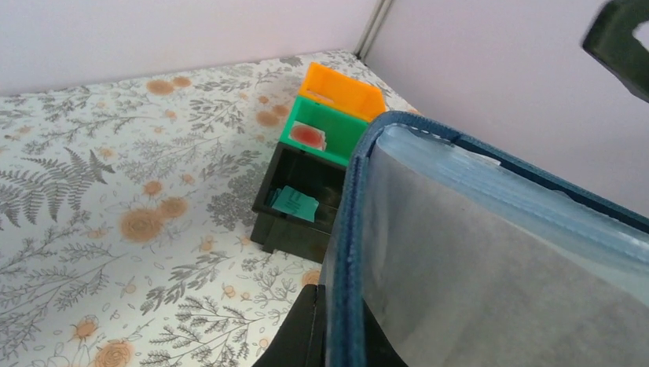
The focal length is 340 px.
### Depth to the point at x=432, y=75, please.
81.6 cm.

### From the camera, how far is the point at x=579, y=122?
64.7 cm.

### What's the distance from my viewpoint to the point at x=254, y=281?
39.9 cm.

### Check the photo: how much farther is the point at x=505, y=99 than the point at x=19, y=267?
39.6 cm.

### How far does the point at x=137, y=34 lie from the point of view of this shot?
50.6 cm.

### What's the depth of the point at x=129, y=125 in this frame?
48.3 cm.

### What's the distance between the point at x=254, y=281 and the point at x=129, y=125?
29.3 cm.

